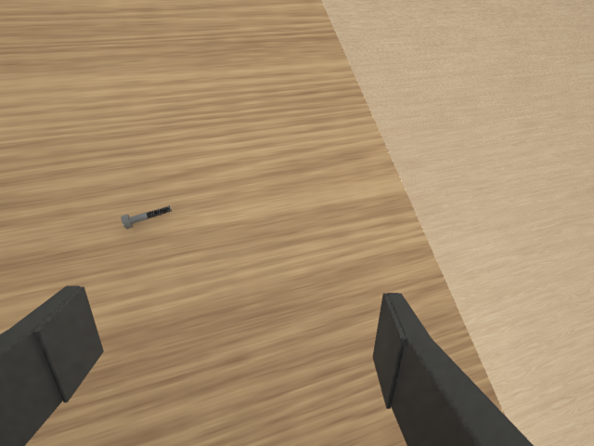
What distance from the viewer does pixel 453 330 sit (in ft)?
0.868

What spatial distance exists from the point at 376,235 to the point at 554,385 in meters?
1.379

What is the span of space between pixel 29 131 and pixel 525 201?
1.788 meters

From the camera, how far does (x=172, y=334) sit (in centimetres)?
23.0

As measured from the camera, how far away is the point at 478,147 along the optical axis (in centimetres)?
158.1

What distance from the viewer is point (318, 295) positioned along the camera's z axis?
258 mm

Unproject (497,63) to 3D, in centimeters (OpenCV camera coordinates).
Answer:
(117.6, -93.6, 186.7)

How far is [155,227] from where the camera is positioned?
25.9cm

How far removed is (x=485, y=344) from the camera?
1192mm

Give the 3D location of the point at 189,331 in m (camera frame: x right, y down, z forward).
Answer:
(-0.079, 0.079, 0.233)

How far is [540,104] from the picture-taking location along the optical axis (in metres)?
1.785

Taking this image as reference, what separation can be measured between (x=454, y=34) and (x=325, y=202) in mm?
2168

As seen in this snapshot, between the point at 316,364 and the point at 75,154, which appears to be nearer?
the point at 316,364

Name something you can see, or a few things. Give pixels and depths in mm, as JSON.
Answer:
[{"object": "bolt", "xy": [142, 216], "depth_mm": 252}]

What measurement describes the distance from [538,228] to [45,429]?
5.817 feet

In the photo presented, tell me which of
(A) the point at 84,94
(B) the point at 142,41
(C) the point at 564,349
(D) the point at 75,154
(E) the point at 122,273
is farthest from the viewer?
(C) the point at 564,349

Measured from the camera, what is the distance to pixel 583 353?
1.240 metres

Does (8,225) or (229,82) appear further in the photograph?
(229,82)
